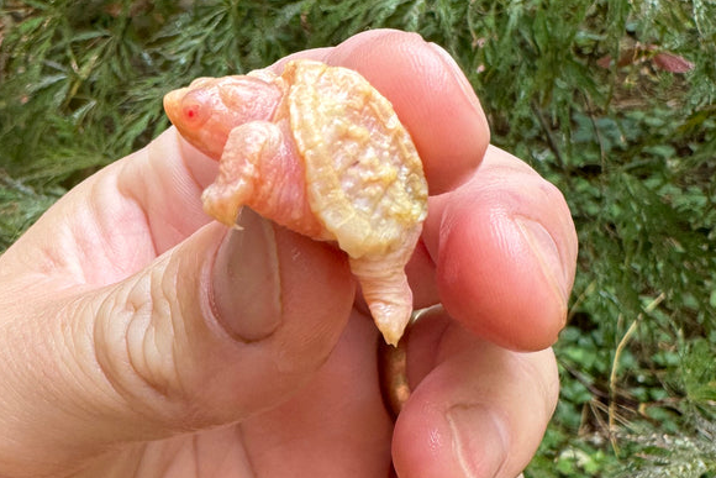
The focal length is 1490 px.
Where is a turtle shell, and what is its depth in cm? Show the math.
Pixel: (354, 157)
Opposite edges: (309, 59), (394, 247)
Apparent span = sqrt((394 - 309)^2 + (247 - 59)^2) = 206 px
Actual span ≈ 2.6 cm
Distance = focal length * actual span / apparent span = 1490 * 2.6 / 206 = 18.8 cm
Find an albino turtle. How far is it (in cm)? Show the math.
Pixel: (315, 168)
Opposite edges: (199, 78), (410, 252)
Apparent span = sqrt((410 - 199)^2 + (252 - 78)^2) = 273 px
Actual span ≈ 3.5 cm
Distance = focal length * actual span / apparent span = 1490 * 3.5 / 273 = 19.1 cm
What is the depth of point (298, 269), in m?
0.191
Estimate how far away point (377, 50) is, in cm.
21.8
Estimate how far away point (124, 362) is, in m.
0.194
